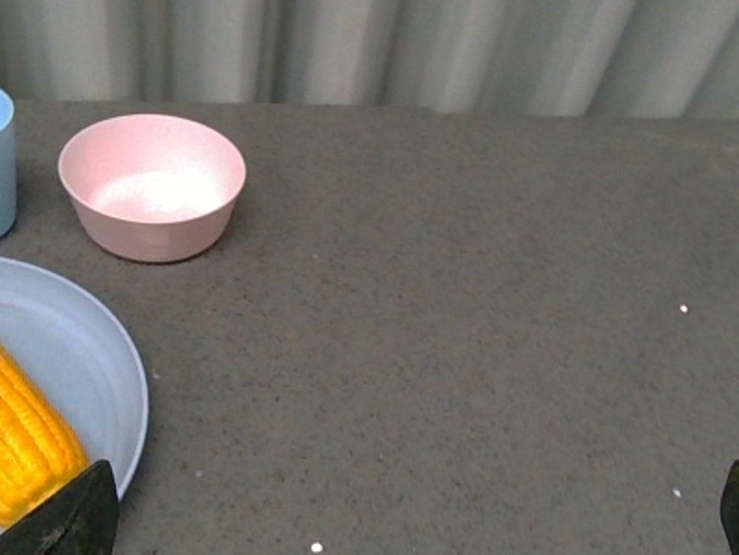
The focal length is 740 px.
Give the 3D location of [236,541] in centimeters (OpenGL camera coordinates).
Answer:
(-6.4, -12.6, -34.3)

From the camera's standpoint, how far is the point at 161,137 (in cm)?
53.2

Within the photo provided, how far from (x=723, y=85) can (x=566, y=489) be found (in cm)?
55.9

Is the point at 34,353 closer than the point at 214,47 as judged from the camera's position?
Yes

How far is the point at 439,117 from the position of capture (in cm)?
71.5

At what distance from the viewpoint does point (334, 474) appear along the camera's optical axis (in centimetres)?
38.2

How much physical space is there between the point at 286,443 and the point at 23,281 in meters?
0.178

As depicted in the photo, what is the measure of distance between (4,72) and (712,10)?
0.637 m

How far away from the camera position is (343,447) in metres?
0.398

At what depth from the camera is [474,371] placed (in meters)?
0.460

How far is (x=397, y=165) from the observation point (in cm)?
63.3

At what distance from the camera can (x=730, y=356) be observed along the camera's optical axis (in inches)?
20.45

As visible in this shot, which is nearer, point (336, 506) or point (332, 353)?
point (336, 506)

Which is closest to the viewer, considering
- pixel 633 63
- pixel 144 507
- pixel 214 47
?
pixel 144 507

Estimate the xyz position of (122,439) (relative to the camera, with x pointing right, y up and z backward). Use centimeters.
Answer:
(-12.2, -8.0, -35.5)

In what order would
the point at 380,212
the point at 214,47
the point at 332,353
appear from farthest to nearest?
the point at 214,47, the point at 380,212, the point at 332,353

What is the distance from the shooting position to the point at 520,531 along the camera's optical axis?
0.378 metres

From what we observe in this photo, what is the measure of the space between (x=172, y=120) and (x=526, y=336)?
11.50 inches

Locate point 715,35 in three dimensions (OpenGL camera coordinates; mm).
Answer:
(330, 230, -719)

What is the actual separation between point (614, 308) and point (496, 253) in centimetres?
9.4

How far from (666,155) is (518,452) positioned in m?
0.439

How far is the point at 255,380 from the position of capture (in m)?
0.421
